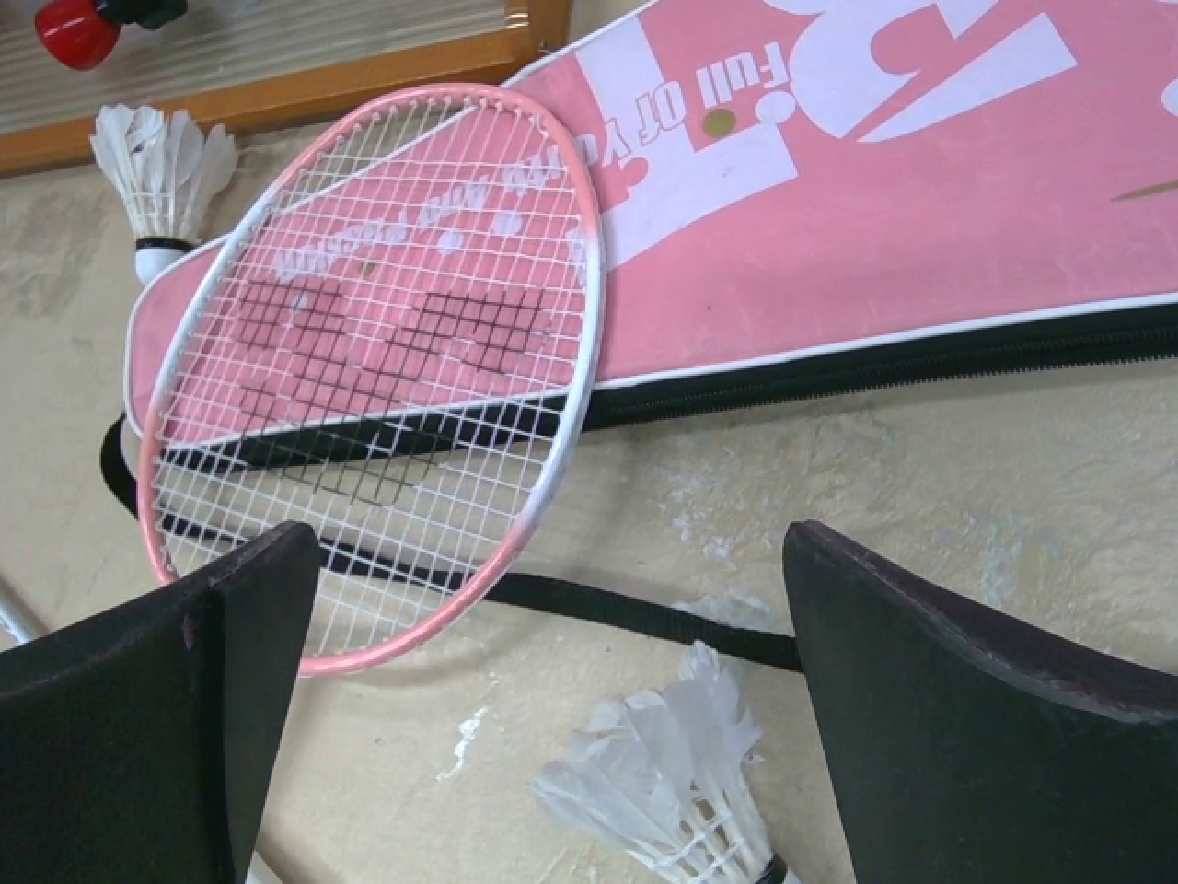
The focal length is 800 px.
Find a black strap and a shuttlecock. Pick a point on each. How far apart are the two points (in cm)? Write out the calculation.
Black strap: at (615, 612), depth ≈ 26.7 cm
Shuttlecock: at (166, 166), depth ≈ 37.3 cm
Gap across the image ≈ 27.7 cm
Depth gap = 37.3 - 26.7 = 10.6 cm
Total distance = sqrt(gap across the image^2 + depth gap^2) = sqrt(27.7^2 + 10.6^2) = 29.7 cm
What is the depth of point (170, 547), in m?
0.344
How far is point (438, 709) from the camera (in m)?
0.286
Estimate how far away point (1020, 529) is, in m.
0.237
